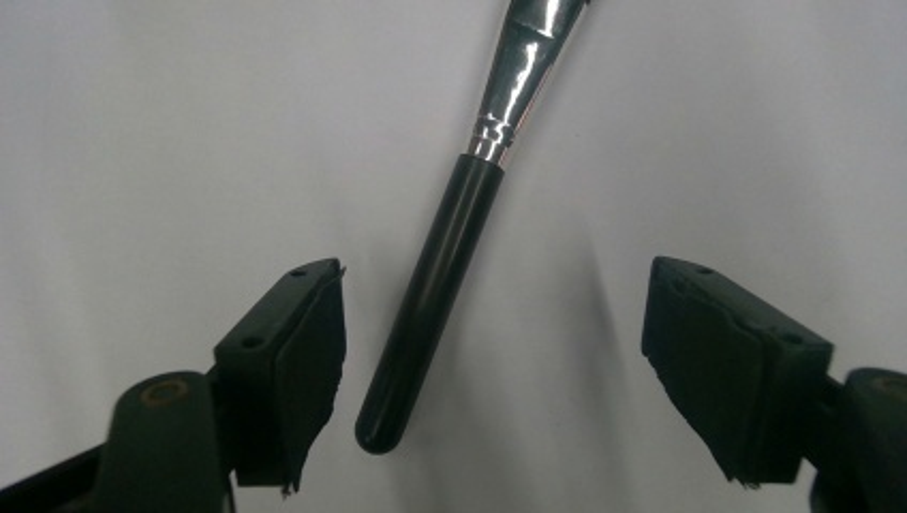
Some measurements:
Input: Can you estimate how wide the handle @ (471, 191) actually is? Report lengths in m. Format: JSON
Output: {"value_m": 0.011}
Input: The handle @ (471, 191) — real length? Report lengths in m. Format: JSON
Output: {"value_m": 0.074}
Input: Estimate the true distance between the silver ferrule @ (533, 33) and the handle @ (471, 191). Report lengths in m. Format: JSON
Output: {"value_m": 0.041}
